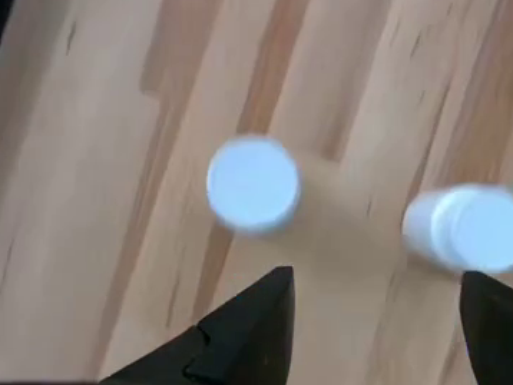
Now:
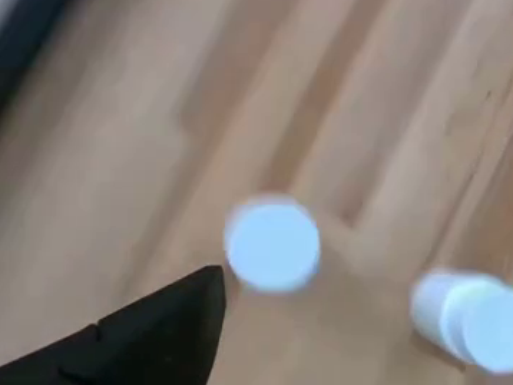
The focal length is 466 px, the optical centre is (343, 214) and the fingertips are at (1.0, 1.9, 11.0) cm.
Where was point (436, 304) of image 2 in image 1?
[425, 222]
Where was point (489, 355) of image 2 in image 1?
[482, 258]
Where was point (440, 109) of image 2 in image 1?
[404, 34]
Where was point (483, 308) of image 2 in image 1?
[473, 215]
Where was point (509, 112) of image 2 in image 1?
[475, 21]
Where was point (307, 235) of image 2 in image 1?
[286, 173]
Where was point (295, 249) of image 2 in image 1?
[276, 188]
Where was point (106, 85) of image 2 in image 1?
[64, 59]
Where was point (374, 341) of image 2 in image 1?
[373, 271]
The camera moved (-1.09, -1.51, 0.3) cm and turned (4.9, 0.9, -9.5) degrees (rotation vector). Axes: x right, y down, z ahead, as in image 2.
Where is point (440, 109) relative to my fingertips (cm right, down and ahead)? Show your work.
In image 1: (404, 34)
Lens distortion: small
Without the rotation = (404, 34) rotated by (-4.9, -0.9, 9.5) degrees = (420, 90)
Shift in x = 420 - 440 = -20 px
Pixels from centre = 420 - 343 = 77 px
Depth = (focal length * move right - pixels from centre * move ahead) / shift = (466 * (-1.09) - 77 * 0.3) / (-20) = (-507.94 - 23.1) / (-20) = -531.04 / (-20) = 26.6 cm
Right of the camera = (x - centre x) * depth / focal length = (440 - 343) * 26.6 / 466 = 5.5 cm
Down from the camera = (y - centre y) * depth / focal length = (109 - 214) * 26.6 / 466 = -6.0 cm
From the fingertips = (right, down, depth) - fingertips = (5.5, -6.0, 26.6) - (1.0, 1.9, 11.0) = (4.5, -7.9, 15.6) cm
Would closing now pinch that exact spot? no
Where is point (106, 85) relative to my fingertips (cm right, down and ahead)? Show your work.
In image 1: (64, 59)
Lens distortion: small
Without the rotation = (64, 59) rotated by (-4.9, -0.9, 9.5) degrees = (88, 58)
Shift in y = 58 - 85 = -27 px
Pixels from centre = 58 - 214 = -156 px
Depth = (focal length * move down - pixels from centre * move ahead) / shift = (466 * (-1.51) - (-156) * 0.3) / (-27) = (-703.66 - (-46.8)) / (-27) = -656.86 / (-27) = 24.3 cm
Right of the camera ≈ -12.5 cm
Down from the camera ≈ -6.8 cm
From the fingertips = (right, down, depth) - fingertips = (-12.5, -6.8, 24.3) - (1.0, 1.9, 11.0) = (-13.5, -8.7, 13.3) cm
Would closing now pinch that exact spot? no
